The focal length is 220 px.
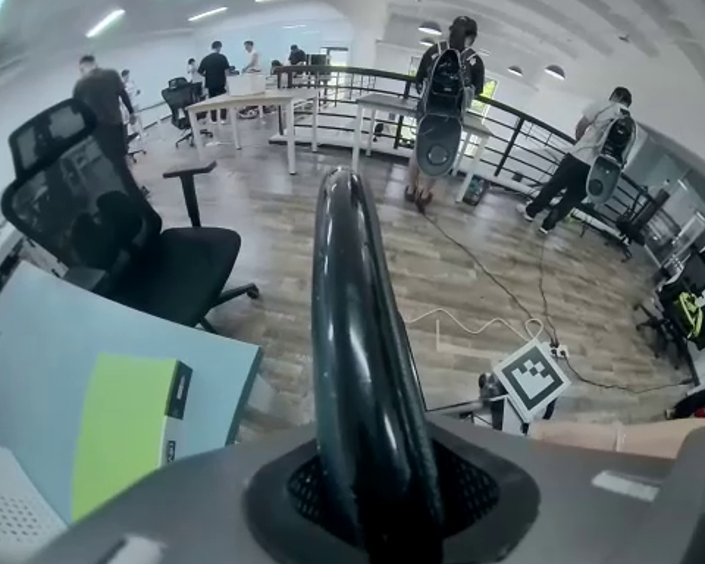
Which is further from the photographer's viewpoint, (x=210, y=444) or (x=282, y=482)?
(x=210, y=444)

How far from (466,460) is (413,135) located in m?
3.137

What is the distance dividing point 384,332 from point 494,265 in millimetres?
1759

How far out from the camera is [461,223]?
1791mm

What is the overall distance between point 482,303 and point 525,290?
17.99 inches

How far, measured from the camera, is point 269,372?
37.52 inches

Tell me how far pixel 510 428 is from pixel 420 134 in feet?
5.602

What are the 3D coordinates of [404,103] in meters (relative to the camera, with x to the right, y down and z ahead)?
(0.403, -1.595, 1.667)

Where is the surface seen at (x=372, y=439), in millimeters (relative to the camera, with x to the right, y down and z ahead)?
(5, 52, 62)

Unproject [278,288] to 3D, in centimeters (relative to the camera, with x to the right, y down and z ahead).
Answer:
(-42.3, 3.3, 125.8)

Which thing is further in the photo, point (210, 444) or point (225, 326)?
point (225, 326)

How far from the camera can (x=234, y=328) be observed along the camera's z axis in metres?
1.088

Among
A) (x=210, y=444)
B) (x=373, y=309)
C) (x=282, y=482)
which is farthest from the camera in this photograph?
(x=210, y=444)

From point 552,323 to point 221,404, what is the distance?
180.9 cm

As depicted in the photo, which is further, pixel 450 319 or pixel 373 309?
pixel 450 319

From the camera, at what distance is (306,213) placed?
173.3cm

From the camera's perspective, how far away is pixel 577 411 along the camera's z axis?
2.457 feet

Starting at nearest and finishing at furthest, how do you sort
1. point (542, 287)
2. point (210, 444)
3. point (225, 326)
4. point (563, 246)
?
1. point (210, 444)
2. point (225, 326)
3. point (542, 287)
4. point (563, 246)

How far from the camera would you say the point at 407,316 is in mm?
1168

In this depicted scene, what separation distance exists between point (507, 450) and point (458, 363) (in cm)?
112.1

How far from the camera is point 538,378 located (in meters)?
0.169

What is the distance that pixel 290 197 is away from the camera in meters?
1.880

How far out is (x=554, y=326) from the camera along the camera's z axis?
1135 mm
